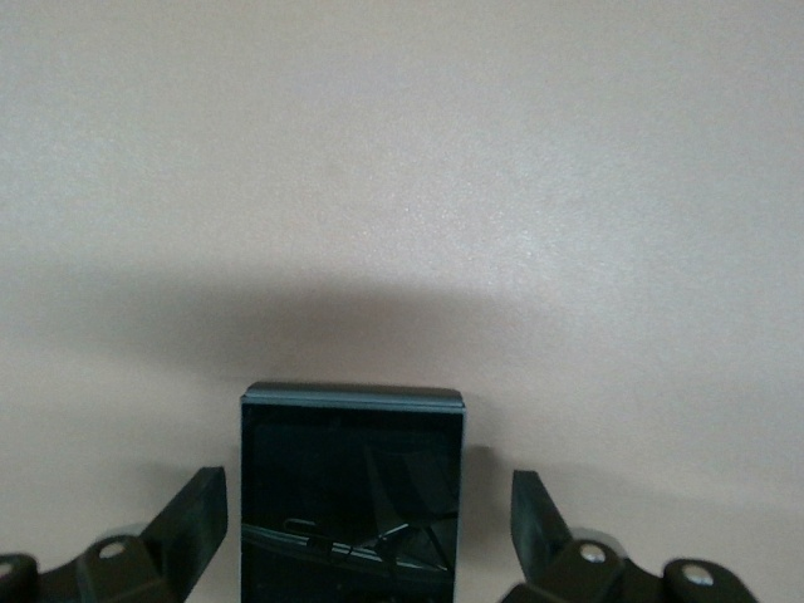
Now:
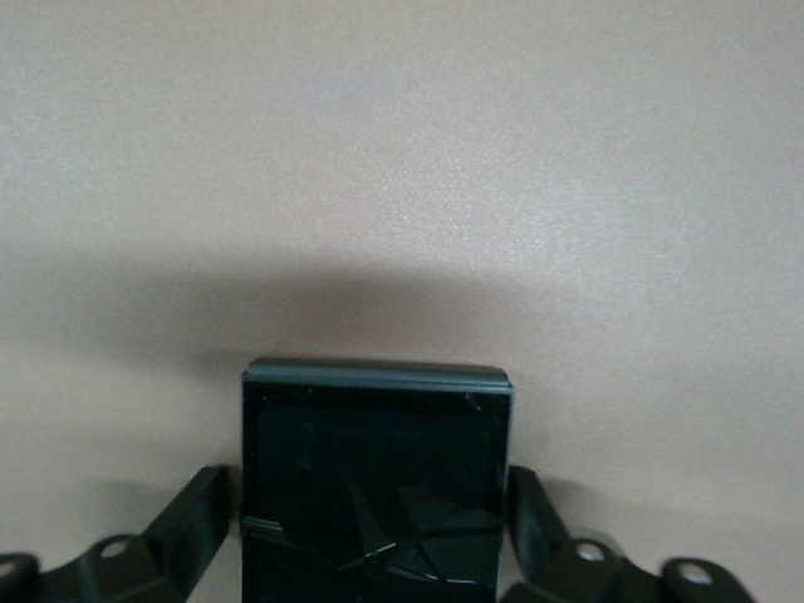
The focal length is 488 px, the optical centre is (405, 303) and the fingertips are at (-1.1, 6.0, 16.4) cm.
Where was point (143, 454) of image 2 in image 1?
[160, 439]
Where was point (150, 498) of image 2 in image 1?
[166, 476]
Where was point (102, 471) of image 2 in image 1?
[121, 452]
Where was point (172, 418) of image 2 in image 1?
[186, 411]
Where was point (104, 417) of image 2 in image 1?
[124, 407]
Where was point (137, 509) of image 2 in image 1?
[154, 486]
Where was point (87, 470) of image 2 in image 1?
[106, 450]
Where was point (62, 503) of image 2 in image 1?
[85, 478]
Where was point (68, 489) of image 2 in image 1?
[91, 467]
